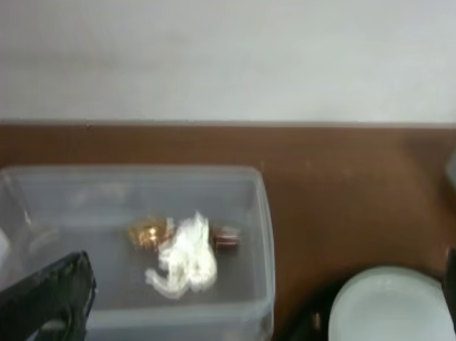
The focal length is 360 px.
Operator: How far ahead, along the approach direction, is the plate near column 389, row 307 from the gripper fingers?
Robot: 0.235 m.
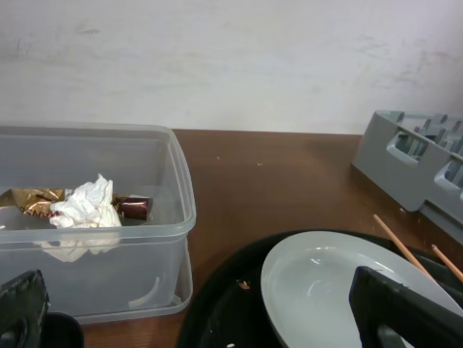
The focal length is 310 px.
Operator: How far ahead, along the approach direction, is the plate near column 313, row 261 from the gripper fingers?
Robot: 0.195 m.
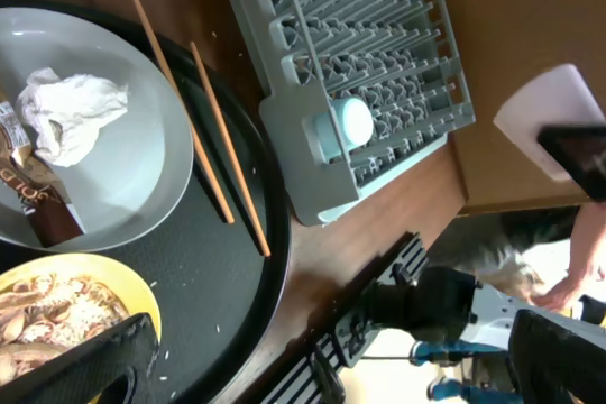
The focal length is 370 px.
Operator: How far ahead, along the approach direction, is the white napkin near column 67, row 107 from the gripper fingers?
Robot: 0.194 m.
